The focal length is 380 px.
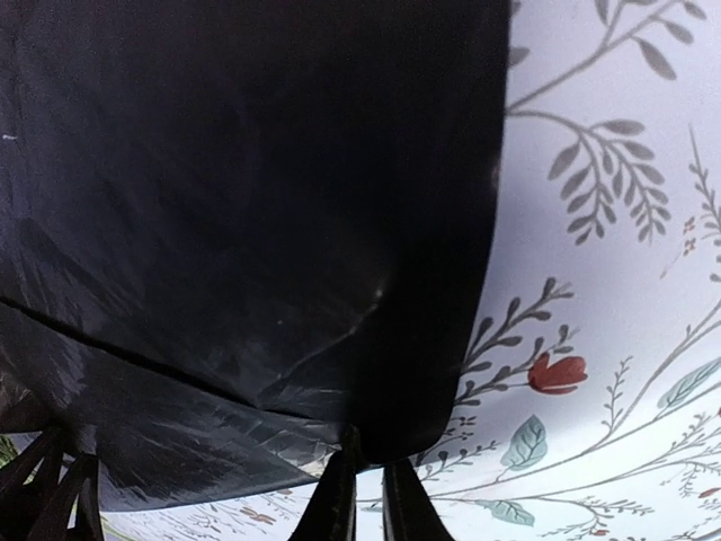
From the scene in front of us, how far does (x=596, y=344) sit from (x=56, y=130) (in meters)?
0.122

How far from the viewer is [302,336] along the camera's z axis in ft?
0.250

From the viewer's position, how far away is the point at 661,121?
4.0cm

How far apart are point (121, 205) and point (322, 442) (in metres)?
0.077

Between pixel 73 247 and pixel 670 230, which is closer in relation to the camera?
pixel 670 230

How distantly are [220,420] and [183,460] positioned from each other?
5.4cm

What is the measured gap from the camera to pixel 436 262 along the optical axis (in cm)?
6.0

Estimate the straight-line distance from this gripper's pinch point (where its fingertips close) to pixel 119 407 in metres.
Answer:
0.103

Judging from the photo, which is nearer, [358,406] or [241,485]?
[358,406]

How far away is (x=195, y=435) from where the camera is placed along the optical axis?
0.116 m

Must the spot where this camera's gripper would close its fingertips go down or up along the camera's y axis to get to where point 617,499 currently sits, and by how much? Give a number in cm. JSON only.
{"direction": "down", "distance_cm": 2.1}

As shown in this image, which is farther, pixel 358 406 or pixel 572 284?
pixel 358 406

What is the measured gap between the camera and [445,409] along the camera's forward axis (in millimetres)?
78

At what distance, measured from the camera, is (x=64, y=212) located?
77 millimetres

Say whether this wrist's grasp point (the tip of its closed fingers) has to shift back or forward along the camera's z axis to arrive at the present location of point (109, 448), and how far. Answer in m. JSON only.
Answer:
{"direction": "forward", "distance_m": 0.068}

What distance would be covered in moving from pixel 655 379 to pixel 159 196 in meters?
0.107

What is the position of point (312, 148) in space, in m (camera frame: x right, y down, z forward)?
(-0.007, -0.018, 0.055)

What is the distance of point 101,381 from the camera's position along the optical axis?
0.387ft

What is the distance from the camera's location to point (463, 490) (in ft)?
0.317

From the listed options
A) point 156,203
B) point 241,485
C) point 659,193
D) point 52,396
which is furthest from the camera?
point 52,396

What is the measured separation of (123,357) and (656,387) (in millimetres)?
144

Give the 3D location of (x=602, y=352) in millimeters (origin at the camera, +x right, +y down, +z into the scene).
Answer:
(45, 16, 62)

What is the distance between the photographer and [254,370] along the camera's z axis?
0.086m

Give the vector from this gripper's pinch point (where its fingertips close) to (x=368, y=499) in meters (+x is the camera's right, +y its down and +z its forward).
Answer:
(0.000, -0.006, -0.026)

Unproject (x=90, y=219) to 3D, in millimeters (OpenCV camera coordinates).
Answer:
(-65, -12, 75)

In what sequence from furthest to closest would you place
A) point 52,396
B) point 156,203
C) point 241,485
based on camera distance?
1. point 52,396
2. point 241,485
3. point 156,203

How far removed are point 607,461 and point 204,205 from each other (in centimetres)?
11.3
